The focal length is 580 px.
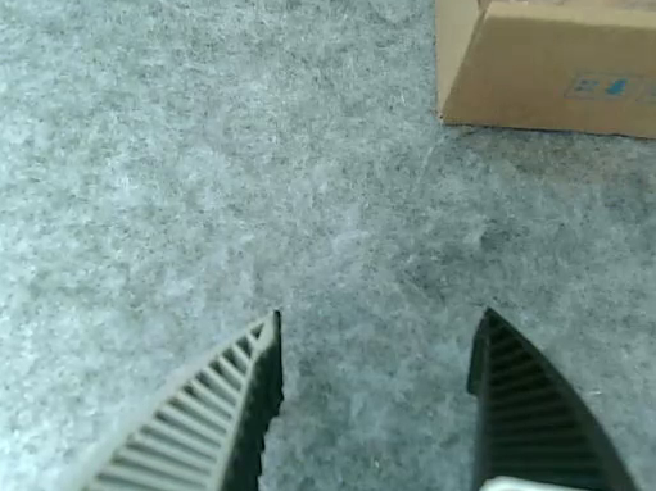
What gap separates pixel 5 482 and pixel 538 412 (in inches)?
5.82

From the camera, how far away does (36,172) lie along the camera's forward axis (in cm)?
19.6

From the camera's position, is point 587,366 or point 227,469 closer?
point 227,469

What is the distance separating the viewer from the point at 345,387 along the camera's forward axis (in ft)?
0.577

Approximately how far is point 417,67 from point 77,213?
0.131 metres

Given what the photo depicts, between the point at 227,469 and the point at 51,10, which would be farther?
the point at 51,10

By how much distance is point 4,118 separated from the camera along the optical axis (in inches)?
8.09

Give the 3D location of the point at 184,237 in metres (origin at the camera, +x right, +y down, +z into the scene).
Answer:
(-0.047, -0.002, 0.192)

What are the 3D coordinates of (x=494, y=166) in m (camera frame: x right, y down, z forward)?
(0.057, -0.027, 0.197)

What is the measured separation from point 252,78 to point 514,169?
3.91 inches

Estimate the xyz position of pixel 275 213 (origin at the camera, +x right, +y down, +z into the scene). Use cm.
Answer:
(-1.8, -1.1, 19.5)

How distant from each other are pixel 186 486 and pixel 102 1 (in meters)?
0.200

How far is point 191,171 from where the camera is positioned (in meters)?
0.200

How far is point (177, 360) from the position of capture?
17.7 centimetres

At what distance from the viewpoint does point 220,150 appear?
0.203m

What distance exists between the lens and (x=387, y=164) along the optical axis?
0.662ft

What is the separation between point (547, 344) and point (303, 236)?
0.280 ft

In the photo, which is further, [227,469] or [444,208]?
[444,208]

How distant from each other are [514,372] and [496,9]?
101 mm

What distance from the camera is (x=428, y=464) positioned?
16.8 cm

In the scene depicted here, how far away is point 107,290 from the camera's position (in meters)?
0.184
